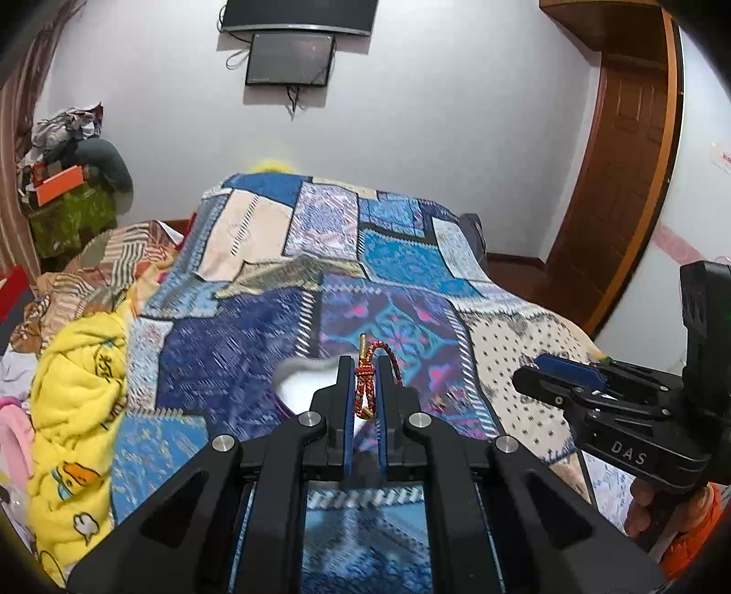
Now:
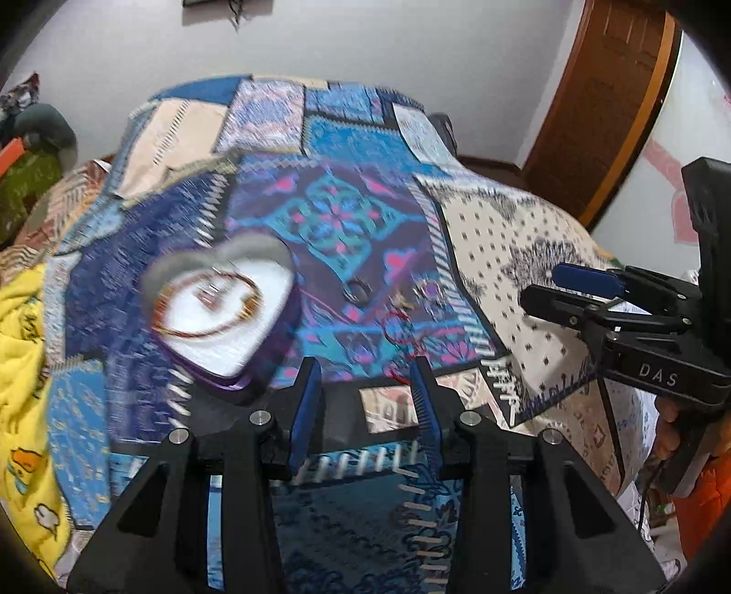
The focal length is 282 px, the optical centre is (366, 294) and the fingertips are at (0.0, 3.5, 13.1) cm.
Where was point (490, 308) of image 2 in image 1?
[499, 406]
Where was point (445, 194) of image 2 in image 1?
[473, 319]
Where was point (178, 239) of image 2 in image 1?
[282, 342]
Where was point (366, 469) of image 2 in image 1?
[393, 501]
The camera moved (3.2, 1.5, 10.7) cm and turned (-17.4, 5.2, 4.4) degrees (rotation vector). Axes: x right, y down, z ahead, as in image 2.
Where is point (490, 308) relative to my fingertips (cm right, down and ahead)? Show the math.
Same point in image 1: (499, 406)
Lens distortion: too large to triangulate
Estimated depth ≈ 21.8 cm
Right of the camera ≈ 10.3 cm
Down from the camera ≈ 1.2 cm
Offset = (right, down, depth) - fingertips = (10.3, 1.2, 21.8) - (0.0, 3.5, 13.1) = (10.3, -2.3, 8.7) cm
If I closed now, would that point be between the fingertips? no
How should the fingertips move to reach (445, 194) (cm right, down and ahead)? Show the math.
Same point in image 1: (473, 319)
Lens distortion: too large to triangulate
Estimated depth ≈ 28.3 cm
Right of the camera ≈ 8.5 cm
Down from the camera ≈ -10.8 cm
Offset = (right, down, depth) - fingertips = (8.5, -10.8, 28.3) - (0.0, 3.5, 13.1) = (8.5, -14.3, 15.2) cm
If I closed now, would that point be between the fingertips? no
